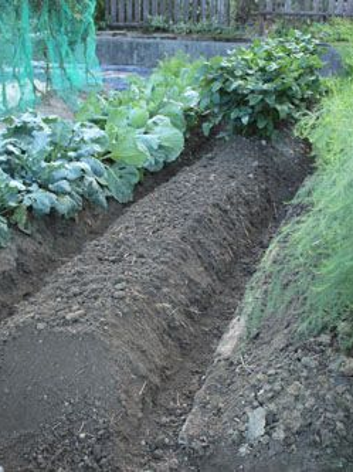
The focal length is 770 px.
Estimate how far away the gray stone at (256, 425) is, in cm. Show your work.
Edge pixels: (256, 408), (255, 439)
True size ≈ 13.7 cm
Apparent size = √((256 - 255)² + (439 - 408)²) = 31 px
Distance from the camera = focal length · true size / apparent size = 770 · 13.7 / 31 = 340.3 cm
